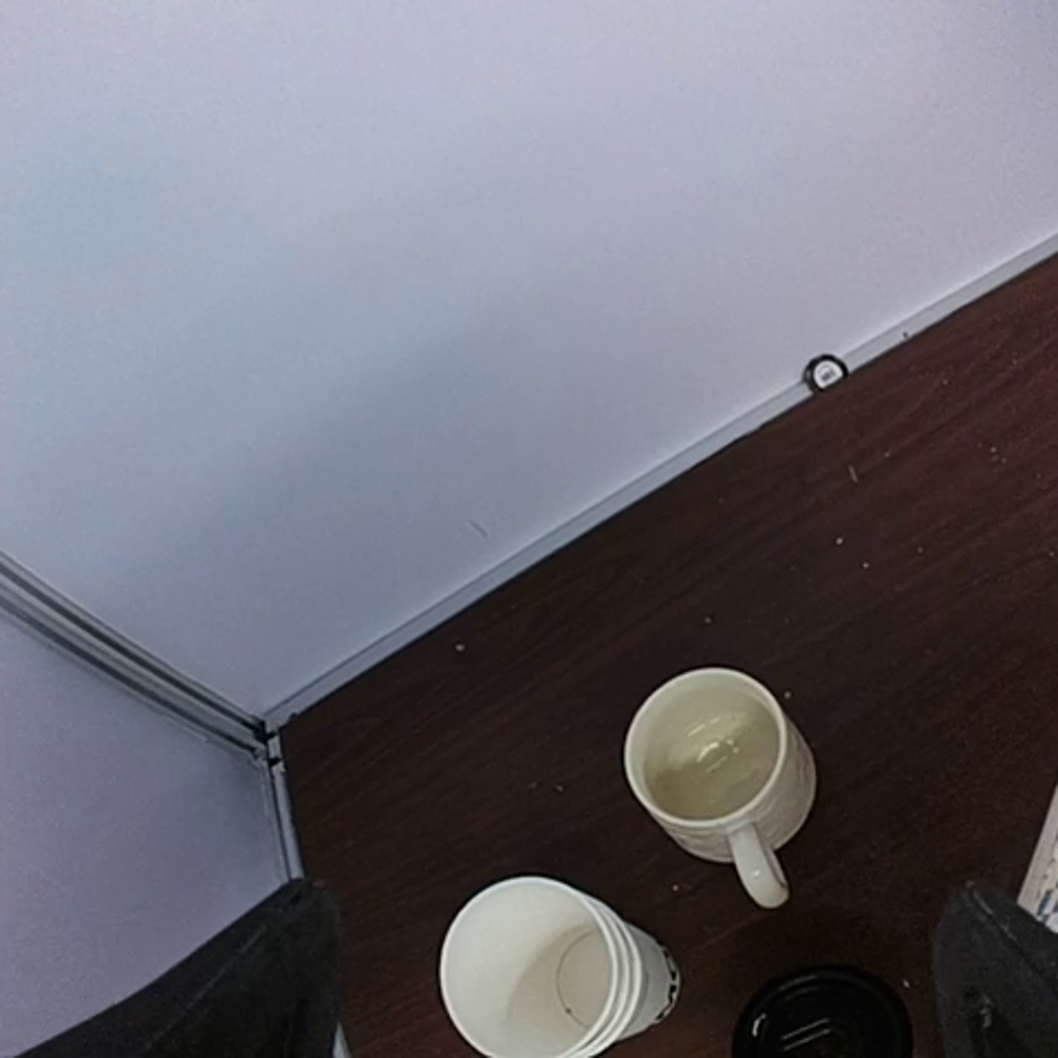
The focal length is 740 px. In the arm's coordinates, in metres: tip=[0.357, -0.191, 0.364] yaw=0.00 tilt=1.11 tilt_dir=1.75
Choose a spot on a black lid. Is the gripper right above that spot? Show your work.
Black lid: pixel (825, 1012)
Going straight down, the gripper lands at: (838, 999)
Error right in the picture ~ -0.007 m
Error up in the picture ~ -0.006 m
Picture right, in the arm's axes = (cos(yaw), sin(yaw)) = (cos(0.00), sin(0.00)) = (1.000, 0.000)
Picture up, in the arm's axes = (-sin(yaw), cos(yaw)) = (0.000, 1.000)
Move = error right * picture right + error up * picture up = -0.007 * (1.000, 0.000) + (-0.006) * (0.000, 1.000) = (-0.007, -0.006) m
Target = tip + move = (0.357, -0.191) + (-0.007, -0.006) = (0.350, -0.197) m
Distance to move = sqrt((-0.007)**2 + (-0.006)**2) = 0.009 m
Lined up (within 0.02 m)? 0.009 < 0.02, so yes
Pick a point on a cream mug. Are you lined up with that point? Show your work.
Cream mug: pixel (717, 761)
Going straight down, the gripper lands at: (838, 999)
Error right in the picture ~ -0.066 m
Error up in the picture ~ 0.155 m
Picture right, in the arm's axes = (cos(yaw), sin(yaw)) = (cos(0.00), sin(0.00)) = (1.000, 0.000)
Picture up, in the arm's axes = (-sin(yaw), cos(yaw)) = (0.000, 1.000)
Move = error right * picture right + error up * picture up = -0.066 * (1.000, 0.000) + 0.155 * (0.000, 1.000) = (-0.066, 0.155) m
Target = tip + move = (0.357, -0.191) + (-0.066, 0.155) = (0.291, -0.036) m
Distance to move = sqrt((-0.066)**2 + 0.155**2) = 0.168 m
Lined up (within 0.02 m)? 0.168 >= 0.02, so no
